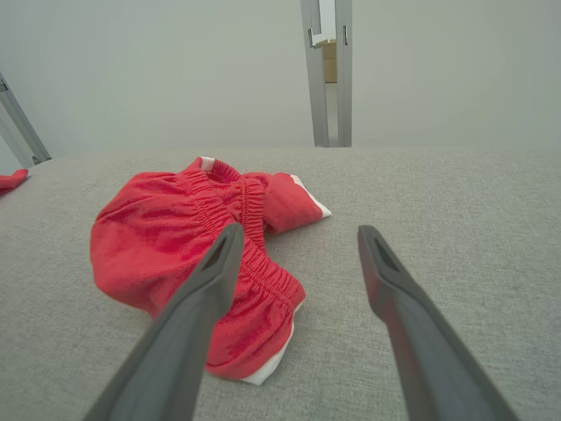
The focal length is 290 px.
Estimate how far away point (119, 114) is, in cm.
83.7
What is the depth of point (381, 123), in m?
0.671
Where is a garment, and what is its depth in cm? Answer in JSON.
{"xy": [161, 223], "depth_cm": 17.0}
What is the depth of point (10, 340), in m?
0.211
